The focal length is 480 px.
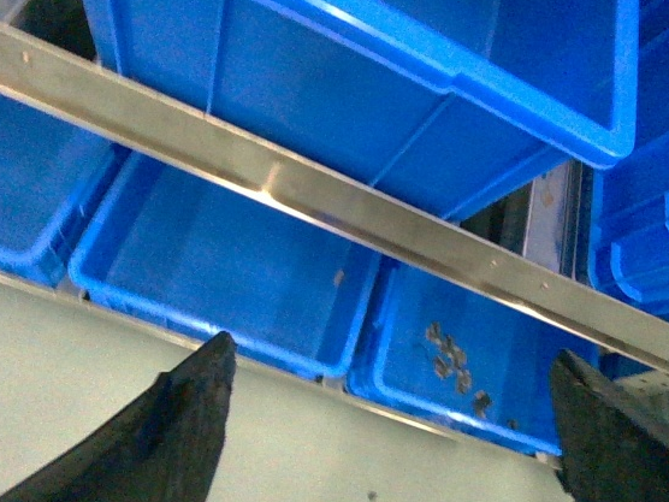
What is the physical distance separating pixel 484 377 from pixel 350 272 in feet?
1.198

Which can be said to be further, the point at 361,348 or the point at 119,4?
the point at 361,348

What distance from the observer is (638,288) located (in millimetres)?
424

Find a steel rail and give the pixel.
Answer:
[327,200]

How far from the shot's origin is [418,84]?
26.7 cm

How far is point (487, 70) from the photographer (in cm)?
24.8

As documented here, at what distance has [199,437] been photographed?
0.263ft

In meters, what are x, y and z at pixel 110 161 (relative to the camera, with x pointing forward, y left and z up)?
(0.700, 0.323, 0.129)

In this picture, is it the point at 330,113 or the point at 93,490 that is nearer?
the point at 93,490

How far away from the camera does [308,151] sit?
0.376 meters

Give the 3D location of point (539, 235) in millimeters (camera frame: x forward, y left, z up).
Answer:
(435, -189, 14)

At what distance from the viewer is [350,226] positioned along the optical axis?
1.307 ft

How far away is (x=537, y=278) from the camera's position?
41.7 cm

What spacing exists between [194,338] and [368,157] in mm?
491

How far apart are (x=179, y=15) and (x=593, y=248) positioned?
40.6cm

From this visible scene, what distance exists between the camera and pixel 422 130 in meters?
0.301

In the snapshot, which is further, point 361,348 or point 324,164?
point 361,348

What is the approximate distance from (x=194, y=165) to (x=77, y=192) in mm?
388
